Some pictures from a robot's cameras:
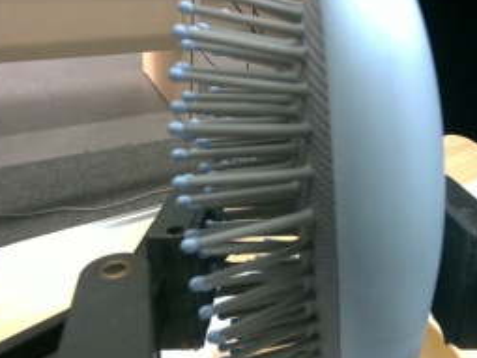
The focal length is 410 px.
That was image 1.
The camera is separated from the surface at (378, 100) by 5.9 cm.
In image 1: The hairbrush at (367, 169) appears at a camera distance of 6.1 cm.
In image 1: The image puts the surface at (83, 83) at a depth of 197.7 cm.
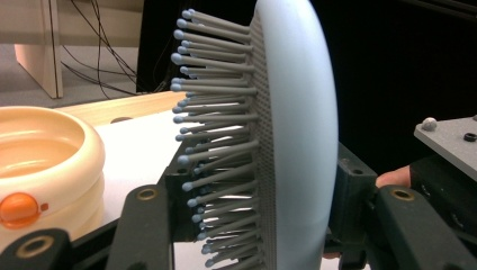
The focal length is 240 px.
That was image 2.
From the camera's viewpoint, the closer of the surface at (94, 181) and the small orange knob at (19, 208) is the small orange knob at (19, 208).
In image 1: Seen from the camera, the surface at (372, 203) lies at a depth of 6.1 cm.
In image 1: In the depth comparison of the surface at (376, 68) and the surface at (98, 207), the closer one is the surface at (376, 68).
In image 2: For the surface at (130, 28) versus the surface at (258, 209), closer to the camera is the surface at (258, 209).
